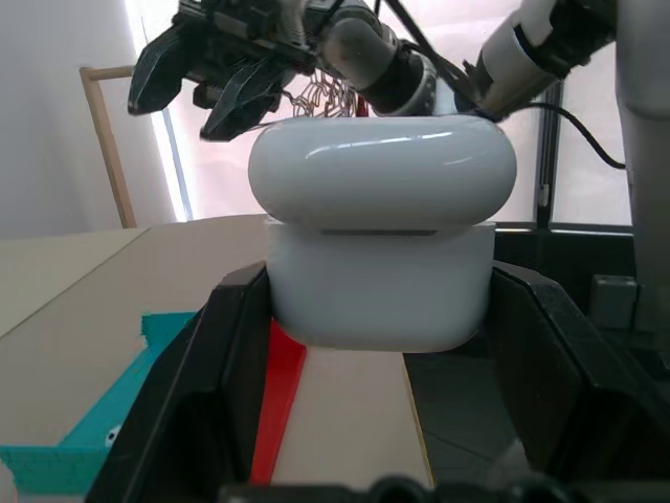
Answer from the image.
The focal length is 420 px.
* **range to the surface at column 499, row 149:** 3 inches
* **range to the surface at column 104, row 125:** 42 inches
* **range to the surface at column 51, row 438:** 10 inches
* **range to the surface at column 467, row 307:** 3 inches
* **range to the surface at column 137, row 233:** 29 inches
